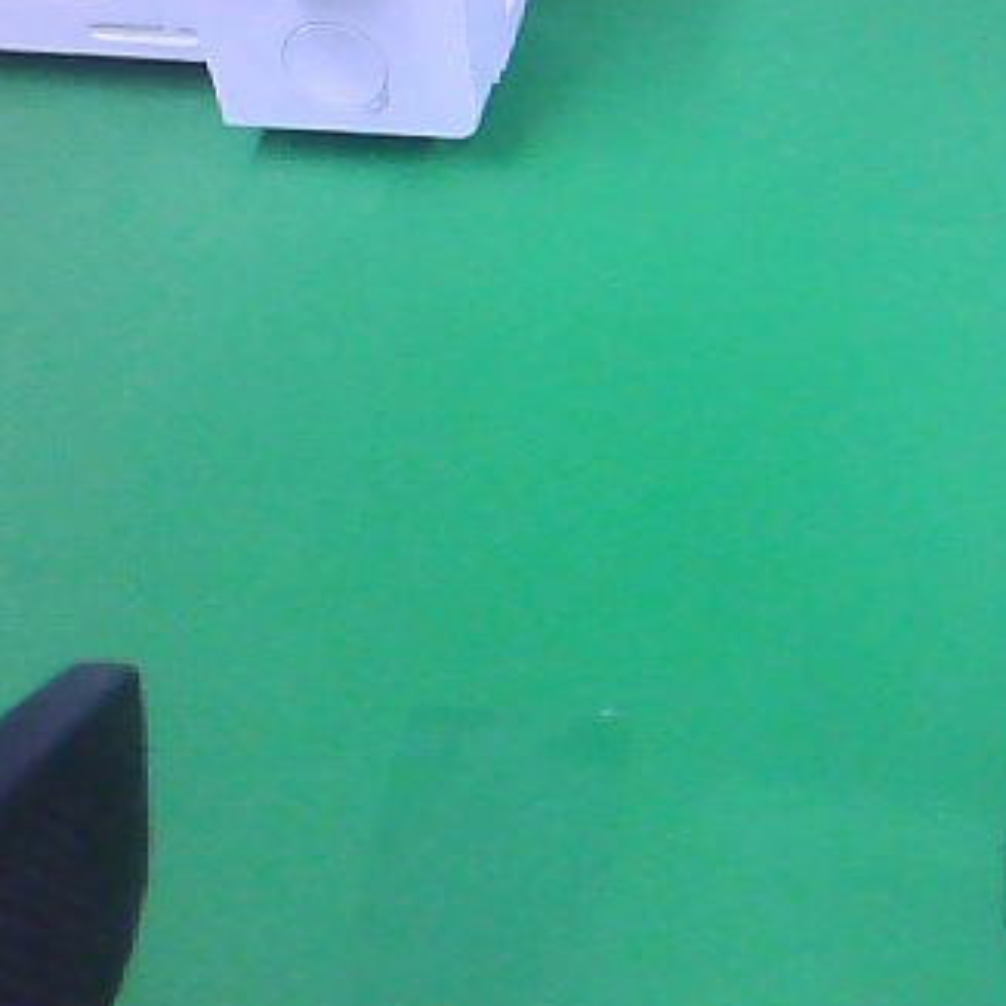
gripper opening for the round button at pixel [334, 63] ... 3.4 cm.
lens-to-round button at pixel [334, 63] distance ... 50.9 cm.
